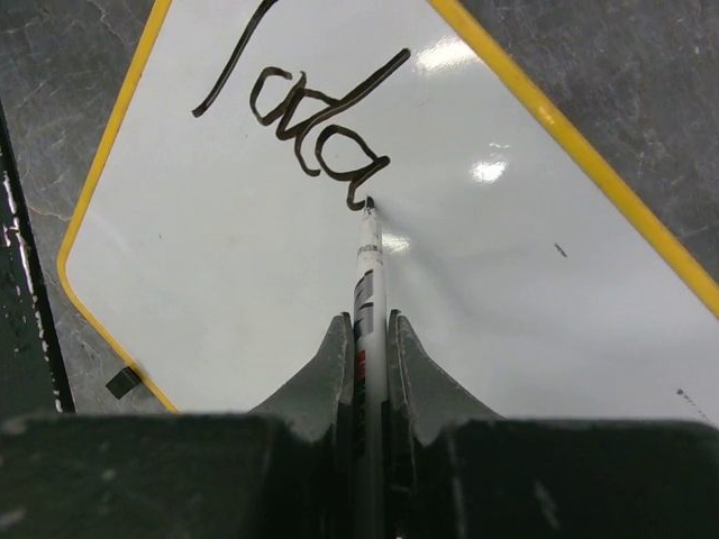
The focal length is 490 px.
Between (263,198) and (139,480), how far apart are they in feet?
0.60

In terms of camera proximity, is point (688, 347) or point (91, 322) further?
point (91, 322)

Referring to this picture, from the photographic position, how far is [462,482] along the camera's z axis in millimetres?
31

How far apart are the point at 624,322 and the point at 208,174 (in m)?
0.18

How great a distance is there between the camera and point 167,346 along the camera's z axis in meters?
0.28

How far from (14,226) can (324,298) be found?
0.25m

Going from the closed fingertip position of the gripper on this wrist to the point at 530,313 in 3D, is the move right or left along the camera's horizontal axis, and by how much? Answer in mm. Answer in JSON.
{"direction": "right", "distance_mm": 57}

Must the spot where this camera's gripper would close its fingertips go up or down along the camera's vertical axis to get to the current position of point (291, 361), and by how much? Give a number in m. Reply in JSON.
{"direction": "down", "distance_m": 0.028}

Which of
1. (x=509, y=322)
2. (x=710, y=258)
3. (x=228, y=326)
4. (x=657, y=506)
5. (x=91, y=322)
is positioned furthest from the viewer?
(x=710, y=258)

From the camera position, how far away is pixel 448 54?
150mm

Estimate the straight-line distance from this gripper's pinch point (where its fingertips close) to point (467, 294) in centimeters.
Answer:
4.9

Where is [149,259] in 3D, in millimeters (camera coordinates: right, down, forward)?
(-110, -5, 260)

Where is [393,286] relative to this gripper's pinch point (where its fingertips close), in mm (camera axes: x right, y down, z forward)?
(9, -10, 47)

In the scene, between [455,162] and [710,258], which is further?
[710,258]

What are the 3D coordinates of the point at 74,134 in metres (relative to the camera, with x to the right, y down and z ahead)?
(-0.198, -0.094, 0.345)

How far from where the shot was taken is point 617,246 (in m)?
0.15

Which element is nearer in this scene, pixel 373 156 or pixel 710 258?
pixel 373 156

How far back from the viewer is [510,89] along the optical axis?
14.5 centimetres

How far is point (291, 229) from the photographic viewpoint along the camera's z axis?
0.21 m

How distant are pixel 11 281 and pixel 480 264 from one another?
1.057ft

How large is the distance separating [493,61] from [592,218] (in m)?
0.06

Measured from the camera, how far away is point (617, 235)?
5.83 inches

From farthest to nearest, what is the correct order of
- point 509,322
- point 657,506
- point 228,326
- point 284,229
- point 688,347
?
point 228,326 → point 284,229 → point 509,322 → point 688,347 → point 657,506

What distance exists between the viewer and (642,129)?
361 millimetres

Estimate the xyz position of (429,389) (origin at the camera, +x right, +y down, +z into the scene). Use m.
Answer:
(0.013, 0.021, 0.087)

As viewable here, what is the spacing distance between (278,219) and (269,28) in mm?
74

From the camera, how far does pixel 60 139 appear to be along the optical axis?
0.34 meters
